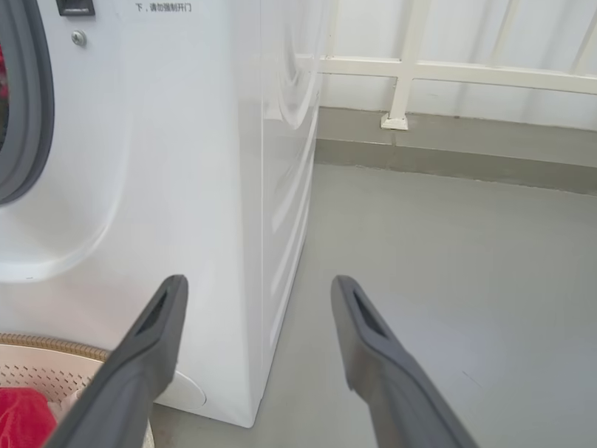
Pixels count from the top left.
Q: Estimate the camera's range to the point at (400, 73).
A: 927 millimetres.
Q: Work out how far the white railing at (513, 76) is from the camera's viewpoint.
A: 909 millimetres.
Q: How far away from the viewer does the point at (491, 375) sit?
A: 531 millimetres.
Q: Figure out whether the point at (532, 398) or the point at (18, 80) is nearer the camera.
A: The point at (18, 80).
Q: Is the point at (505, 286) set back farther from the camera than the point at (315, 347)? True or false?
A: True.
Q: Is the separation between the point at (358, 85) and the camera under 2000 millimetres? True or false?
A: True.
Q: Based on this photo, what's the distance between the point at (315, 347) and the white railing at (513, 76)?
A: 795 millimetres.
